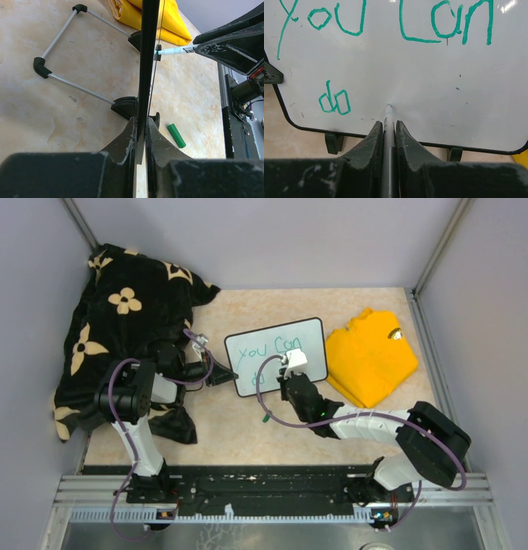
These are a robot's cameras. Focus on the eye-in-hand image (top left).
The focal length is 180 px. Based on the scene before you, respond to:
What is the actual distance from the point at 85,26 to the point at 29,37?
0.09 meters

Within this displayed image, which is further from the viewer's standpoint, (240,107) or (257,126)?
(257,126)

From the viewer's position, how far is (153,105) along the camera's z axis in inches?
11.63

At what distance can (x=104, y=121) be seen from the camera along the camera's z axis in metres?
0.22

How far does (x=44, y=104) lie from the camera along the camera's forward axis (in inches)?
7.36

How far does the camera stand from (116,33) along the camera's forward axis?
0.33 meters

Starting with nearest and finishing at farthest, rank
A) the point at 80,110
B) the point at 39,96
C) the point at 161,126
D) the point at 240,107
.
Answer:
the point at 39,96 < the point at 80,110 < the point at 161,126 < the point at 240,107

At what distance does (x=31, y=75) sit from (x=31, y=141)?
71 mm

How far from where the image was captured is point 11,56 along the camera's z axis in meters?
0.19

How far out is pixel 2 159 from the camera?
0.15 metres

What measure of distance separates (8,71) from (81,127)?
0.294ft

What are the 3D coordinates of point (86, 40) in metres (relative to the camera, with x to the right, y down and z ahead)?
(-0.068, -0.088, 0.270)

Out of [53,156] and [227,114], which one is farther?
[227,114]

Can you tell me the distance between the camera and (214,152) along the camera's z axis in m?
0.34

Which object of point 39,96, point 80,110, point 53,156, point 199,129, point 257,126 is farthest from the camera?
point 257,126

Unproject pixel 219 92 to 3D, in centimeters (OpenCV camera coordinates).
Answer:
(25.7, -2.0, 50.9)

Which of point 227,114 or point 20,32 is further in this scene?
point 227,114

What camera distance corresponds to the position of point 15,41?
0.20m

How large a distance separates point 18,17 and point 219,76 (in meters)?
0.56

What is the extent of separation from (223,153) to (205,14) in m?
0.58

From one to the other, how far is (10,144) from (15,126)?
0.02m

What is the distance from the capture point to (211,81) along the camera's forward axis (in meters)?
0.51

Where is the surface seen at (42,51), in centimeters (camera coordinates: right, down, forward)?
(-10.6, -5.7, 21.6)
